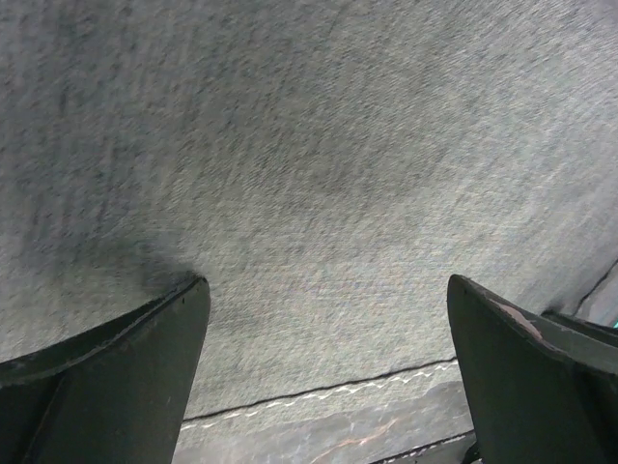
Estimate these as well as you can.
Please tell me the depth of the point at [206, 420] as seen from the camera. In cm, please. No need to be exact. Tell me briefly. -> From the lens, the point at [206, 420] is about 21 cm away.
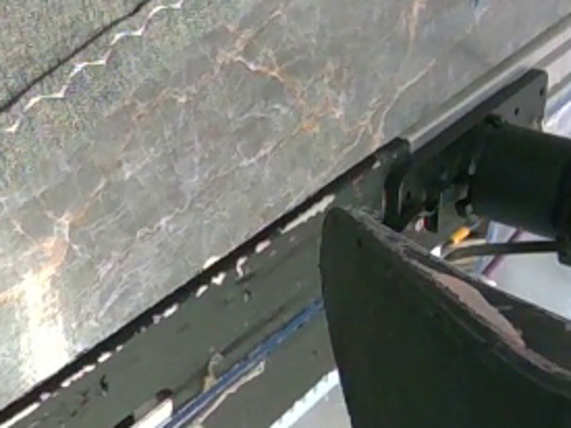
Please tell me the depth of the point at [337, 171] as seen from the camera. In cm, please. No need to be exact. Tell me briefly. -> From the lens, the point at [337, 171] is about 49 cm away.
